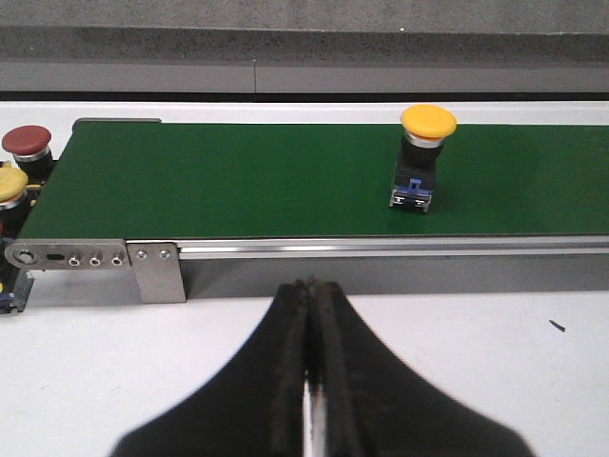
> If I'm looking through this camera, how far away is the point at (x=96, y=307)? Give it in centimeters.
Around 36.7 centimeters.
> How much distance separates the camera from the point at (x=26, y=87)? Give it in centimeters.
About 57.7 centimeters.
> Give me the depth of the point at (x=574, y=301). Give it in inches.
I'd say 15.5 inches.
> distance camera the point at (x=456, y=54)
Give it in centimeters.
57.8 centimeters, roughly.
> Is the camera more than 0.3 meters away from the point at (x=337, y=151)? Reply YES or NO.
YES.
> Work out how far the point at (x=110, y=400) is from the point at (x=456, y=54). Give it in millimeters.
Looks like 519 millimeters.
